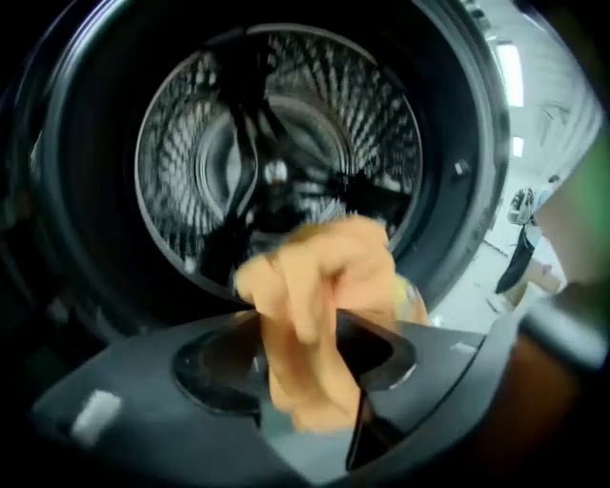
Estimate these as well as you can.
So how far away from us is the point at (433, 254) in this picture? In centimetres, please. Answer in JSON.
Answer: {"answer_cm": 14.0}
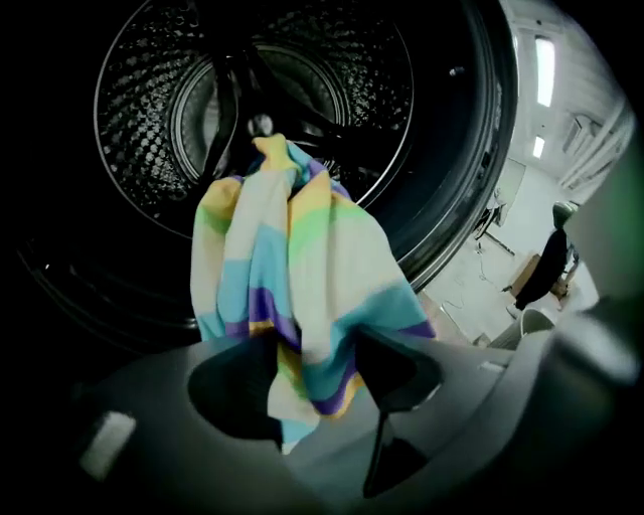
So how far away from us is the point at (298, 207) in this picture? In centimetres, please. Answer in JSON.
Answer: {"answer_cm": 8.8}
